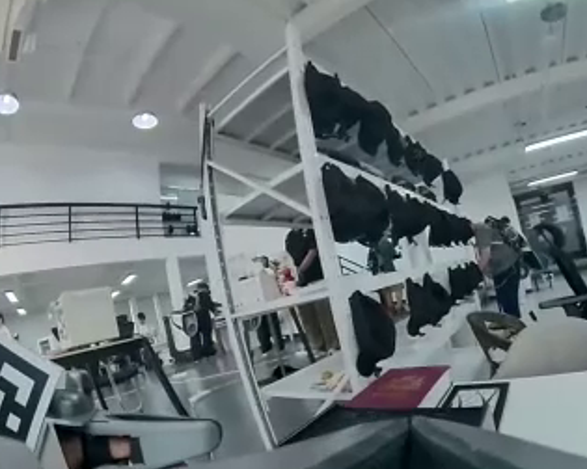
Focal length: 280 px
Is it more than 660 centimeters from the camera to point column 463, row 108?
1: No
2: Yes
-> 1
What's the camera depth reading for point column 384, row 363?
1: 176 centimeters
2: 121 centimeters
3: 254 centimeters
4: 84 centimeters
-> 4
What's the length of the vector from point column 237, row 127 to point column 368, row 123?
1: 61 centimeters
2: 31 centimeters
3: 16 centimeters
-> 1
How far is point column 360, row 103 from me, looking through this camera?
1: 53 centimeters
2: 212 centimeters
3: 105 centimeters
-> 3
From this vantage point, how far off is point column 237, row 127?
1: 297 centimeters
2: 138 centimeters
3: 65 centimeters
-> 2
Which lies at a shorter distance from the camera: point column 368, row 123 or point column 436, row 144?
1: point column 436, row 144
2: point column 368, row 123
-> 2
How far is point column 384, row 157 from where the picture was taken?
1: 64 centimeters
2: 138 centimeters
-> 2
